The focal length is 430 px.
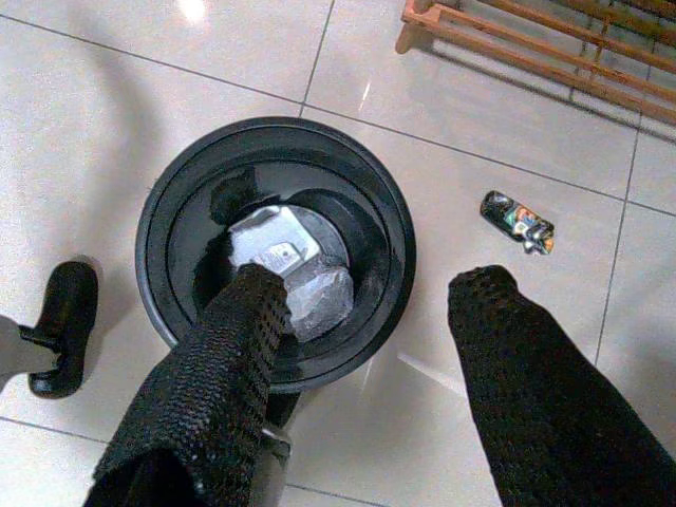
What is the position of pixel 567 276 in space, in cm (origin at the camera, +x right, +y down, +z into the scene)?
(35.7, 4.2, 65.6)

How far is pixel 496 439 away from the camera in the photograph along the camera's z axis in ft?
0.24

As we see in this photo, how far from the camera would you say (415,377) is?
0.62 meters

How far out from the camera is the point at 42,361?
50.2 cm

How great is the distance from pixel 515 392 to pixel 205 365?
0.163 feet

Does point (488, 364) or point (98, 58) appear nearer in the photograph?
point (488, 364)

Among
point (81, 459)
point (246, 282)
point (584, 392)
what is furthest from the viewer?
point (81, 459)

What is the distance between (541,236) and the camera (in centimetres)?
64.6

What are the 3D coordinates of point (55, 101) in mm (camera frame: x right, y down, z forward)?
(-410, -214, 612)

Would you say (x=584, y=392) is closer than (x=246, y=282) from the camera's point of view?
Yes

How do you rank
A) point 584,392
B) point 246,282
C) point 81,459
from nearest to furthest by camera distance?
point 584,392, point 246,282, point 81,459

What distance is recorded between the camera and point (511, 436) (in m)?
0.07

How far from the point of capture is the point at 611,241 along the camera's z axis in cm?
66.8

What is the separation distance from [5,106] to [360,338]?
610 mm

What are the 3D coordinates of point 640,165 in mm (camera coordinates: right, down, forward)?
(490, -136, 682)

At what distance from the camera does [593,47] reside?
69.7cm

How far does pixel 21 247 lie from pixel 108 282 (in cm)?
12.9

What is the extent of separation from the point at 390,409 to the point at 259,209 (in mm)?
342

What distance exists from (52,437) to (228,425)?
0.67 meters

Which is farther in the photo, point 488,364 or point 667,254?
point 667,254

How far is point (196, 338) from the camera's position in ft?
0.23

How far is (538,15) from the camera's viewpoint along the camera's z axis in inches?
25.84

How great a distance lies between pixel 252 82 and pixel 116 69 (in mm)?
200
